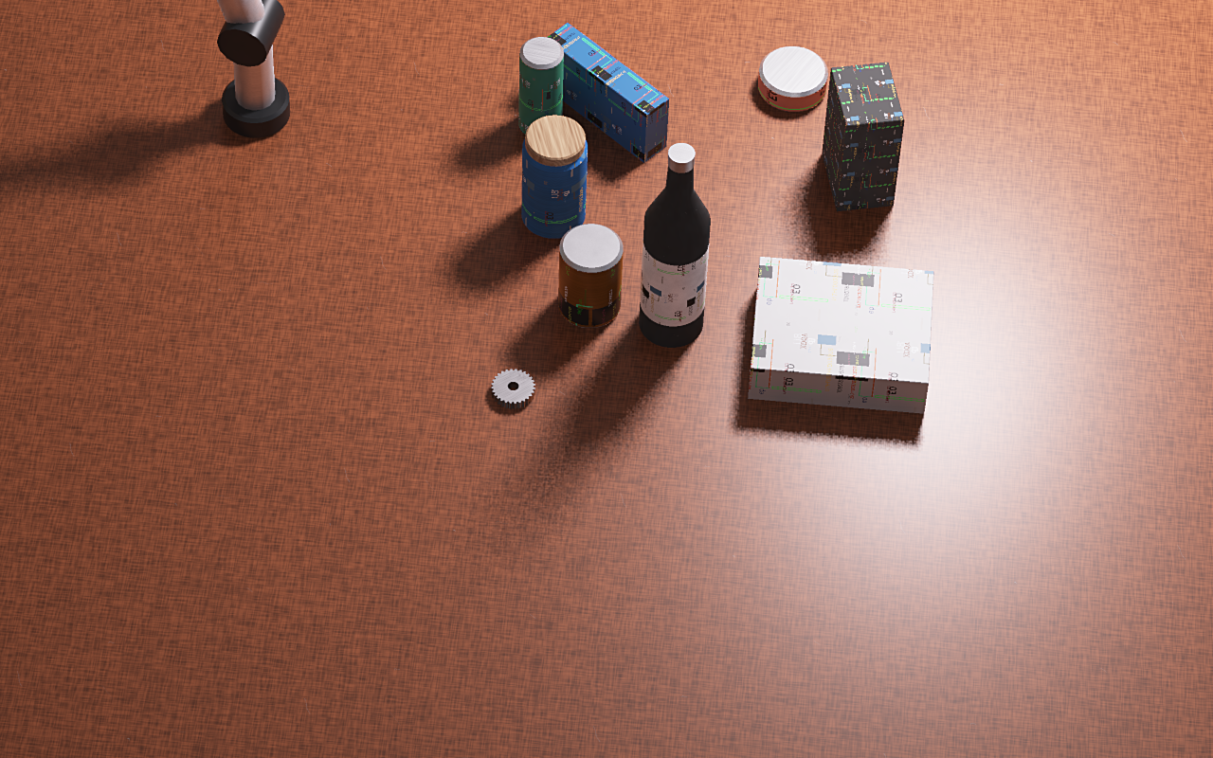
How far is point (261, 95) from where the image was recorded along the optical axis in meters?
4.738

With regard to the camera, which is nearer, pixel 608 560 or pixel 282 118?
pixel 608 560

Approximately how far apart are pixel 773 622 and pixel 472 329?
1.759 ft

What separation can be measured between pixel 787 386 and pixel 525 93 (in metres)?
0.510

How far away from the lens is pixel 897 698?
14.090 feet

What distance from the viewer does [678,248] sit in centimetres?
444.9

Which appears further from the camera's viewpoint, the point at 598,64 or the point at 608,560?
the point at 598,64

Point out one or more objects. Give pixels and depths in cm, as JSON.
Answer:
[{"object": "can", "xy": [589, 275], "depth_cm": 452.5}, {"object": "gear", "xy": [513, 382], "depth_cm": 453.9}]

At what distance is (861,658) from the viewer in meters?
4.327

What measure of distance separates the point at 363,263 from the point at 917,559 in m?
0.765

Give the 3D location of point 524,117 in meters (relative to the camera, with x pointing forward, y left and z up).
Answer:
(4.763, 0.100, 0.317)

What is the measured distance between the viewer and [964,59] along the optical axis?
488.8cm

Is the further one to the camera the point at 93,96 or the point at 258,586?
the point at 93,96

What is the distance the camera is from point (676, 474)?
4.477 m

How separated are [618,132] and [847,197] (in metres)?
0.294

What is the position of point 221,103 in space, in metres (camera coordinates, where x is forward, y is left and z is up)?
(4.809, 0.473, 0.338)

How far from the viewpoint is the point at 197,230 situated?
15.363 feet

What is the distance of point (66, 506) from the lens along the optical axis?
442.6cm
